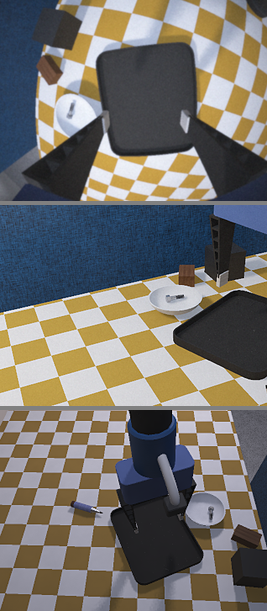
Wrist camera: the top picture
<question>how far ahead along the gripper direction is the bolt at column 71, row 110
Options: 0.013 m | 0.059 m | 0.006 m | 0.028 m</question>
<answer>0.059 m</answer>
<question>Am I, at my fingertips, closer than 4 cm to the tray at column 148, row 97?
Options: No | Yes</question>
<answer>No</answer>
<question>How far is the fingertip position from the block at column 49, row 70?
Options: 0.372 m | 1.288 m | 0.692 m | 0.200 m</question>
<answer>0.200 m</answer>
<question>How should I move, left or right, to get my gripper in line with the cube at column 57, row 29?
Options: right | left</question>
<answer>left</answer>
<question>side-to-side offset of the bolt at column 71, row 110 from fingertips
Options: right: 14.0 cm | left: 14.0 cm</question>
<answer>left: 14.0 cm</answer>
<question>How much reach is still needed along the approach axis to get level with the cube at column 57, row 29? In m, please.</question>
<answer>0.020 m.</answer>
